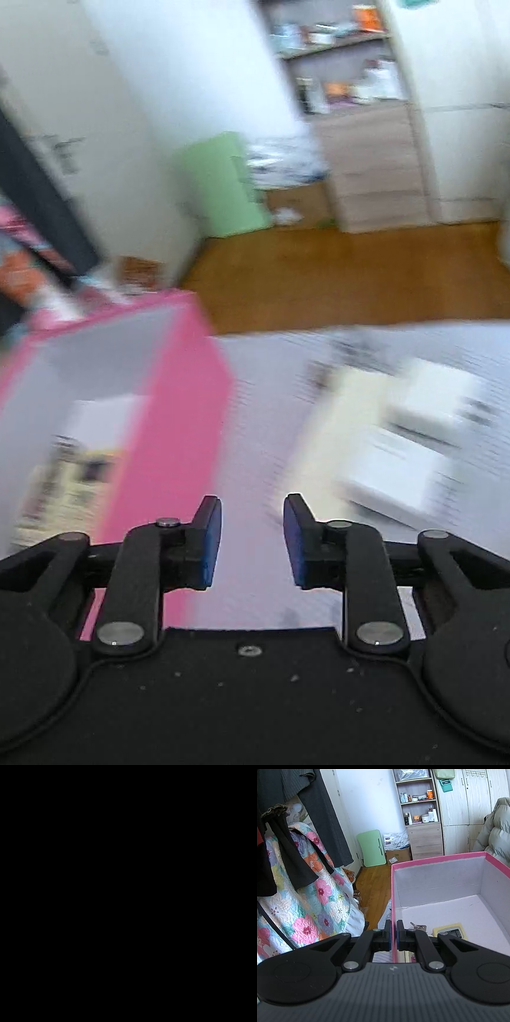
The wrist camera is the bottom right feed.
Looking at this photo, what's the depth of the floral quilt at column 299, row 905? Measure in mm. 592 mm
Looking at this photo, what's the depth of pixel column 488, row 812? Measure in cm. 130.4 cm
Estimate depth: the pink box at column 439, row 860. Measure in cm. 25.5 cm
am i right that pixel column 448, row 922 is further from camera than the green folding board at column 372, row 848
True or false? false
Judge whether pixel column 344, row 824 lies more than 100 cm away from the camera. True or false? true
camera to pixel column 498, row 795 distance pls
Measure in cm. 111.2 cm
